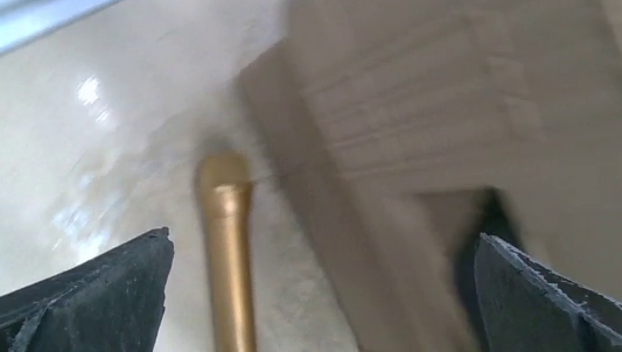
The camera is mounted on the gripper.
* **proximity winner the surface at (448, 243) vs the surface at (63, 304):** surface at (63, 304)
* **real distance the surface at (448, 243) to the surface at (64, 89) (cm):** 32.1
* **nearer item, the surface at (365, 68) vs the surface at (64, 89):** surface at (365, 68)
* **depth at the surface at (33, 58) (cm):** 39.9
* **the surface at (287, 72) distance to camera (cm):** 41.0
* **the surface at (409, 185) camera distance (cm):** 26.3
